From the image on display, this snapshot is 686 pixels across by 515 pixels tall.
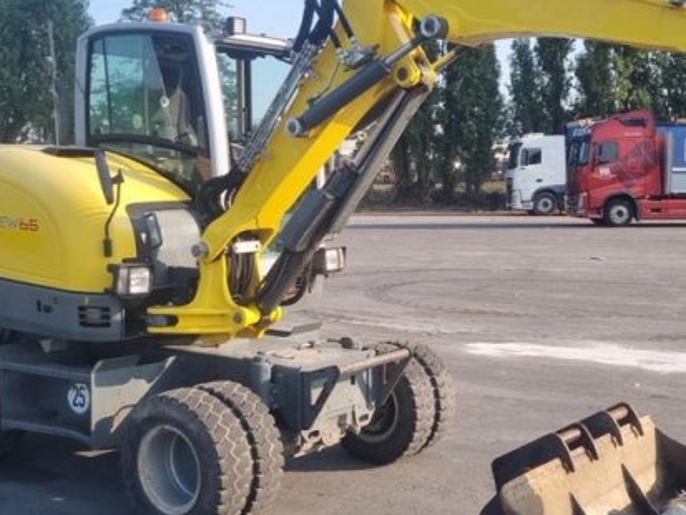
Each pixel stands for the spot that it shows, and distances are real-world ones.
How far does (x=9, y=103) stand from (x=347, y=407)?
42950mm

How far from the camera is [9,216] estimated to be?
22.1ft

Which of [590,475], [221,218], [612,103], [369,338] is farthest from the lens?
[612,103]

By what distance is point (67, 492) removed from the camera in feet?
22.0

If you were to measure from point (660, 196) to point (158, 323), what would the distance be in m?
29.6

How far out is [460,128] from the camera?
4440 cm

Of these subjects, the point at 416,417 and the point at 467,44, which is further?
the point at 416,417

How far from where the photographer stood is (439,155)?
148 feet

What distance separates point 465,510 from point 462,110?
39.1m

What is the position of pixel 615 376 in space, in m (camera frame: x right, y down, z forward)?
(2.63, 1.15, 9.80)

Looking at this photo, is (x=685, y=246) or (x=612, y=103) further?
(x=612, y=103)

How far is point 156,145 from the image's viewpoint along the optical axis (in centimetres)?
674

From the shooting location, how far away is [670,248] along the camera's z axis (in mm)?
24025

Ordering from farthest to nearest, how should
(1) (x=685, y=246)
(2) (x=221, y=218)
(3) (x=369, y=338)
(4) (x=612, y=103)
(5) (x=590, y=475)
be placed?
(4) (x=612, y=103) > (1) (x=685, y=246) > (3) (x=369, y=338) > (2) (x=221, y=218) > (5) (x=590, y=475)

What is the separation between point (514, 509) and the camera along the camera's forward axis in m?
4.42

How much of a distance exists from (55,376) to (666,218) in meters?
29.7

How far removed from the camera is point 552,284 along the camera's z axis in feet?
55.9

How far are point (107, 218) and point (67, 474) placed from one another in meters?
1.96

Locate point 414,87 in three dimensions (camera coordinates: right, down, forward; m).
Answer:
(0.38, -0.91, 5.51)

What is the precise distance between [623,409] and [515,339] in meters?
6.56

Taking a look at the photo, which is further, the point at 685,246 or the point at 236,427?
the point at 685,246

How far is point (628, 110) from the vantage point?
138 feet

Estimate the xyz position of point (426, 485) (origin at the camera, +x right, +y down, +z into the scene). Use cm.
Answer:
(53, 146, 653)
